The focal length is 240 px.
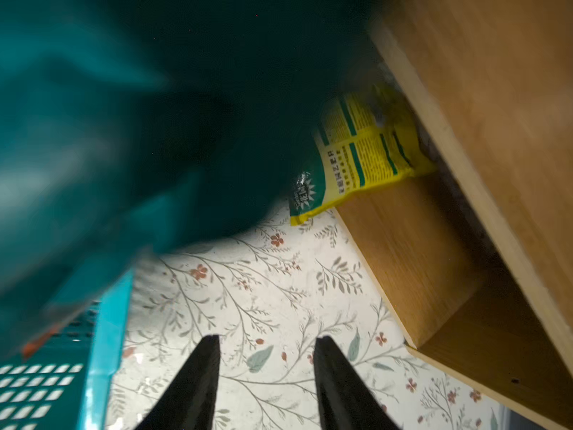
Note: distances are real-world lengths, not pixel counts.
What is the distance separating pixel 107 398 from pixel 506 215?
0.792ft

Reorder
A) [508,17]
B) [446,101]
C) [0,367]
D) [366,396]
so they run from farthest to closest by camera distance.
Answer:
[0,367], [508,17], [446,101], [366,396]

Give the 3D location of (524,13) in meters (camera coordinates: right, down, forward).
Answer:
(0.146, -0.116, 0.158)

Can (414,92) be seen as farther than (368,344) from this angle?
No

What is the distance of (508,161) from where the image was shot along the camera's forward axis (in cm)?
14.0

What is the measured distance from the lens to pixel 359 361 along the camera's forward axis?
286 mm

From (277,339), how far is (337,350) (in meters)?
0.197

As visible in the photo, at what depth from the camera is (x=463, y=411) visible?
1.044ft

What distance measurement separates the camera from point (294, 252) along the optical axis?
279 millimetres

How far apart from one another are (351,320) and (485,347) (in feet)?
0.406

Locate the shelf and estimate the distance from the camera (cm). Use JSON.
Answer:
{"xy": [415, 261], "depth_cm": 29.7}

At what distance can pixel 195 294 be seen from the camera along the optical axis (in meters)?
0.245

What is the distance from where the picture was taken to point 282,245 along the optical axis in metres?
0.276

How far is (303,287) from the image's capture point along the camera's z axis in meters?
0.277

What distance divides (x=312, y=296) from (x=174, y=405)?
0.231 m

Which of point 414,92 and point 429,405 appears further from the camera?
point 429,405

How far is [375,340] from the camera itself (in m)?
0.294

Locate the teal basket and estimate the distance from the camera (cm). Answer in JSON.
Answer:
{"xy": [110, 334], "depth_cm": 13.9}

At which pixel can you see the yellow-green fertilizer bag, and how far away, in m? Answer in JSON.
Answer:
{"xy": [363, 156], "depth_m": 0.262}

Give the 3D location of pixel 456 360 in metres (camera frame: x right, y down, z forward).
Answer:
(0.167, 0.134, 0.252)
